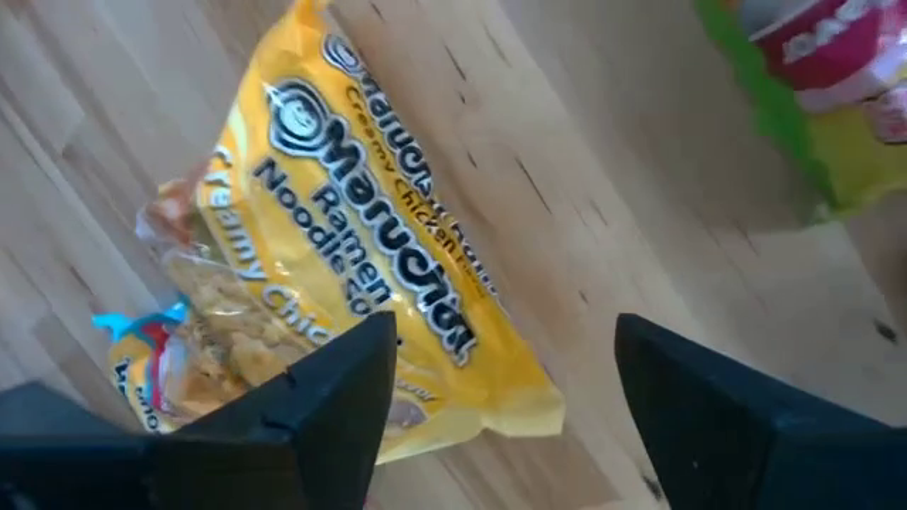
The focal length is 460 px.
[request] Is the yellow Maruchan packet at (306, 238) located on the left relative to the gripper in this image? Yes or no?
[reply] Yes
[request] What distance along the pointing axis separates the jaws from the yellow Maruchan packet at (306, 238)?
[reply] Roughly 0.027 metres.
